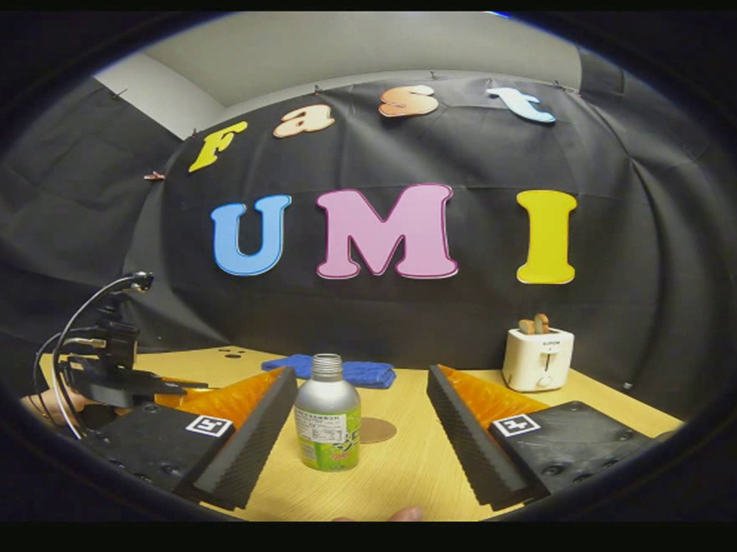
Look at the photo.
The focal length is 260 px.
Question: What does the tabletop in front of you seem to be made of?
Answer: Light-coloured wood

Question: For this image, determine the depth of the spot at (549,319).
Answer: 51.4 cm

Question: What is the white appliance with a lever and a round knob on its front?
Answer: A toaster

Question: More than 100 cm between the camera and the spot at (523,177)? Answer yes or no.
Answer: no

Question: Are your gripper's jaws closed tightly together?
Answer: No, the jaws are spread apart.

Question: Tell me whether the round brown coaster at (376,430) is closer to the camera than the spot at (240,438). Answer yes or no.
Answer: no

